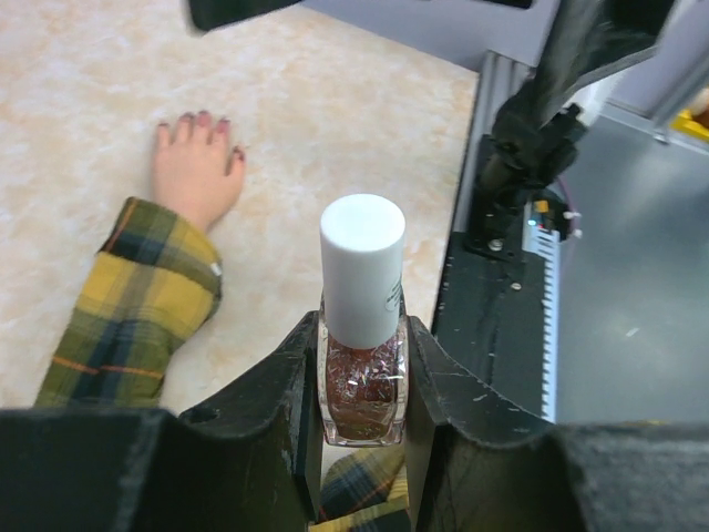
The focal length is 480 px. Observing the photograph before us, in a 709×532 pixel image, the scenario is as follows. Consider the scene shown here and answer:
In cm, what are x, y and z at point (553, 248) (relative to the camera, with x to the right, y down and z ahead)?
(23.6, -2.0, 56.3)

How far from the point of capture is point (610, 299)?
0.541 metres

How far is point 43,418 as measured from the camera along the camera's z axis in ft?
0.113

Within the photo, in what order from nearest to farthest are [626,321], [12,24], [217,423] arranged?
1. [217,423]
2. [626,321]
3. [12,24]

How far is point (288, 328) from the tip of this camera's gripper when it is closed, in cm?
30.0

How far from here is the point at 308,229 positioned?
19.78 inches

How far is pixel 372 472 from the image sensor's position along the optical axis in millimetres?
327

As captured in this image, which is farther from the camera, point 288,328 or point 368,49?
point 368,49

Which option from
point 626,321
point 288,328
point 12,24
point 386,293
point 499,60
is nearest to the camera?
point 386,293

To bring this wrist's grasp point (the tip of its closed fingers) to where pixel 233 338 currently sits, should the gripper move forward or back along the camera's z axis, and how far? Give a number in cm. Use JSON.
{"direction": "forward", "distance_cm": 27.4}

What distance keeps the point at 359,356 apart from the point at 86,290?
12.75 inches

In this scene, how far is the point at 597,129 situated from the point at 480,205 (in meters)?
0.306

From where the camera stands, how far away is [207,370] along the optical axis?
40.3cm

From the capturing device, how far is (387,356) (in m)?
0.104

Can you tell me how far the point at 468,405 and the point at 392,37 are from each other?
0.774m

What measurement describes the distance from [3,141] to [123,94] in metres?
0.131

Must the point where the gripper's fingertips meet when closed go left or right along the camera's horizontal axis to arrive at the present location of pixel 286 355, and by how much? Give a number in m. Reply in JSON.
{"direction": "left", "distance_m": 0.018}

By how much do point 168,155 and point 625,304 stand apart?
0.519m

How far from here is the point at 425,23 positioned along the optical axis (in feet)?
2.410

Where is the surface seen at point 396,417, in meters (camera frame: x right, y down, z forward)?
(0.009, 0.034, 0.107)

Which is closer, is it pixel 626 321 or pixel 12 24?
pixel 626 321

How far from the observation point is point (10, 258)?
416 mm

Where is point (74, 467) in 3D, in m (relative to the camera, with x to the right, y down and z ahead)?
(-0.019, 0.013, 0.032)

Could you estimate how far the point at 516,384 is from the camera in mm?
453

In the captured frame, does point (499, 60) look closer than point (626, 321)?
No

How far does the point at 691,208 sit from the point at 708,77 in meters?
0.202

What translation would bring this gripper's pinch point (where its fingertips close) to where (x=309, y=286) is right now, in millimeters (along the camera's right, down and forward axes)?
(-46, 1, 319)
